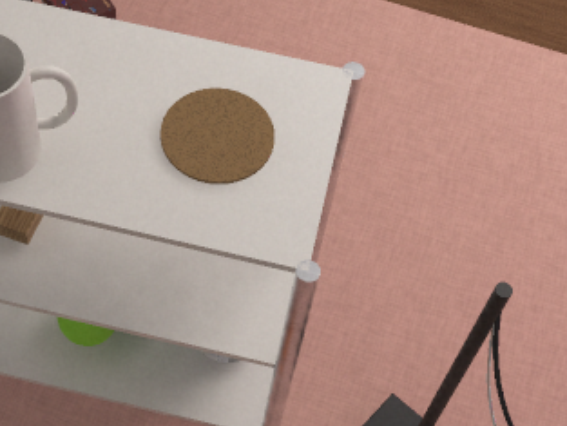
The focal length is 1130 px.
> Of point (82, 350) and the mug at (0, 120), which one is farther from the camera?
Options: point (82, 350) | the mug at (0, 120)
point (82, 350)
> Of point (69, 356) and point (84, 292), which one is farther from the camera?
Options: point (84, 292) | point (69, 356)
point (69, 356)
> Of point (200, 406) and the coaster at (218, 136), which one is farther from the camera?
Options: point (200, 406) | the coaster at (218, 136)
point (200, 406)
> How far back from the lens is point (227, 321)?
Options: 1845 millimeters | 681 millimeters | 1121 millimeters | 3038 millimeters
1121 millimeters
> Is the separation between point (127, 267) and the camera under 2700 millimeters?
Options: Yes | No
Yes
